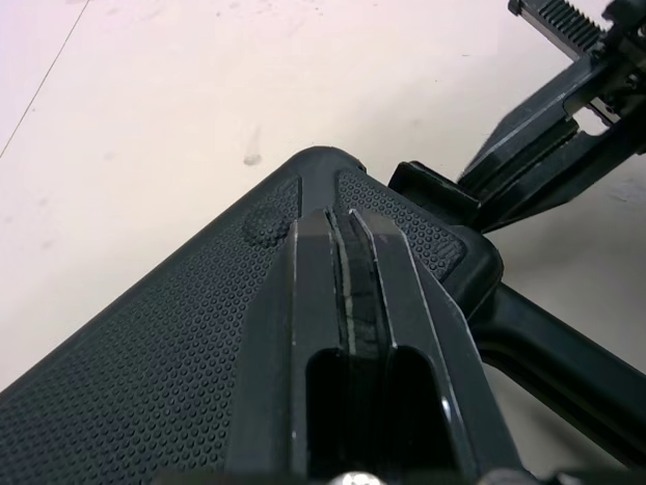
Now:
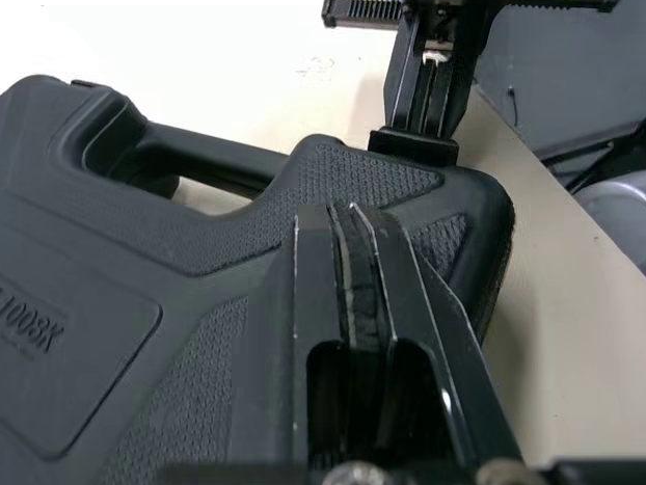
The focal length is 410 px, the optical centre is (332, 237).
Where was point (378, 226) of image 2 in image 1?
on the gripper
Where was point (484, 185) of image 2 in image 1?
moved
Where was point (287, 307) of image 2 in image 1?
on the gripper
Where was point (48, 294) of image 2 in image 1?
out of view
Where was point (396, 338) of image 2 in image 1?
on the gripper
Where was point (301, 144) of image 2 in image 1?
moved
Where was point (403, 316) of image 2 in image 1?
on the gripper
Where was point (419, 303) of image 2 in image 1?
on the gripper
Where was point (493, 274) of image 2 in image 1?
on the gripper
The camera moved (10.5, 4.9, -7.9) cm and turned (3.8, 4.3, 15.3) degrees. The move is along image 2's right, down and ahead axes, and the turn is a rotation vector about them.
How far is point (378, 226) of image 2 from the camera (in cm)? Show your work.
Same point in image 1: it moves with the camera, so can't triangulate
Estimated depth ≈ 7.7 cm
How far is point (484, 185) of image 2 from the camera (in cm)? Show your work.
Same point in image 1: it moved, so can't triangulate
Estimated depth ≈ 12.1 cm
